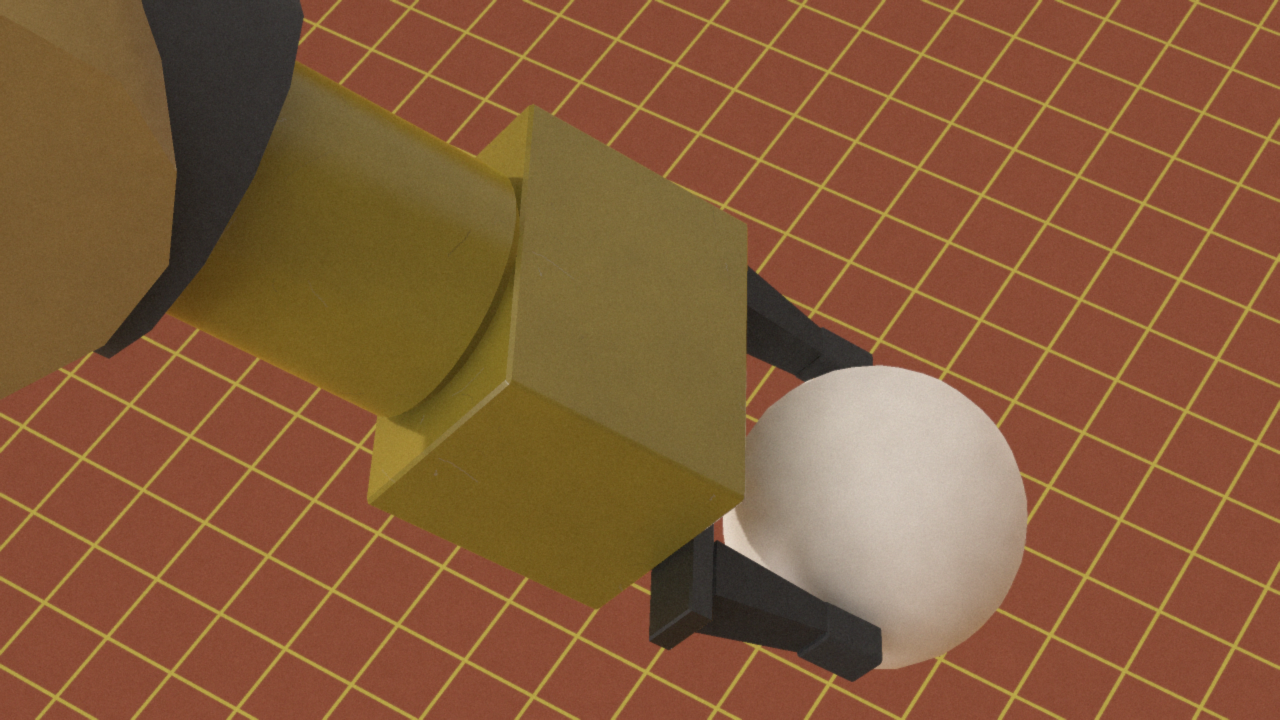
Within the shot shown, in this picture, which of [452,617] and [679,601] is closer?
[679,601]

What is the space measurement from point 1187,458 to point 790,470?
32.1 cm

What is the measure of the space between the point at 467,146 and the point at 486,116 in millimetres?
16

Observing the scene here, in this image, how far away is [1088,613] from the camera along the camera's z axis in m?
0.817

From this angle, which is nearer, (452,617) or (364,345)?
(364,345)

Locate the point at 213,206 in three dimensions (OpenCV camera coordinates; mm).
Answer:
(-76, -27, 474)

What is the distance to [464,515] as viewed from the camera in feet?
1.739

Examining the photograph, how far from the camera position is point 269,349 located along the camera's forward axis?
0.511 metres

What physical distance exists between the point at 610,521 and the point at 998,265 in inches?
15.68

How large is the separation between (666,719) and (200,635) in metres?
0.146

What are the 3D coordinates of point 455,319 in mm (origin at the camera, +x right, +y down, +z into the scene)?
(-35, -8, 510)

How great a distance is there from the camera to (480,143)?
0.941 m

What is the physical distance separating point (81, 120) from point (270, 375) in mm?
446

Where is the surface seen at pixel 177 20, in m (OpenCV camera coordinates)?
(-0.081, -0.060, 0.470)

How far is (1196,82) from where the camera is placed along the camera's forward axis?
95.2 centimetres

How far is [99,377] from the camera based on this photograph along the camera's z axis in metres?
0.880

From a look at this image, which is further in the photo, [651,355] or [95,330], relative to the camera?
[651,355]

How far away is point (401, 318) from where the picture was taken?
19.93 inches

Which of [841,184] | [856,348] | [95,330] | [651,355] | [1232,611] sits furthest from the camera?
[841,184]

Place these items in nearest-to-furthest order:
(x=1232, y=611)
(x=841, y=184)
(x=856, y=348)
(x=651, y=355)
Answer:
(x=651, y=355) → (x=856, y=348) → (x=1232, y=611) → (x=841, y=184)

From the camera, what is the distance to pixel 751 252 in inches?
35.73

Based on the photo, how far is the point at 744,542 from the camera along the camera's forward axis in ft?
1.879

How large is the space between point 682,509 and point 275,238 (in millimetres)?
98
